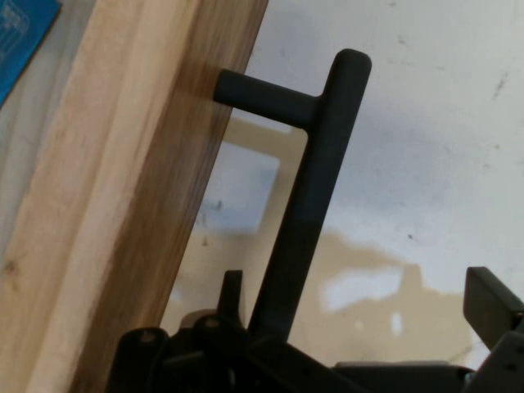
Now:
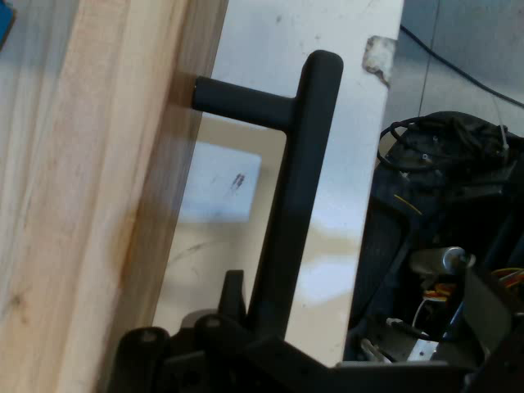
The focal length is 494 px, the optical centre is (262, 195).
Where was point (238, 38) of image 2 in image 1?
out of view
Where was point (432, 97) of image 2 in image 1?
out of view
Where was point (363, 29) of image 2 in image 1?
out of view
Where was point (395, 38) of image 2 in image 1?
out of view
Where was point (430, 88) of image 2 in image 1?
out of view
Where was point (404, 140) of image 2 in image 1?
out of view
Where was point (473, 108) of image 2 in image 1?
out of view
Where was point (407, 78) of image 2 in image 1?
out of view
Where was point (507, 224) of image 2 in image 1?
out of view
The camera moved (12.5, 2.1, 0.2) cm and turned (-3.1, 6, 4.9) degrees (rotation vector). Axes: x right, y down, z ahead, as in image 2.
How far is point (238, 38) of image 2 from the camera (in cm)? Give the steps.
Same point in image 1: out of view, so can't triangulate
Estimated depth ≈ 26.5 cm
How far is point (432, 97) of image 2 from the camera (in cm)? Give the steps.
Same point in image 1: out of view, so can't triangulate
Estimated depth ≈ 93.3 cm
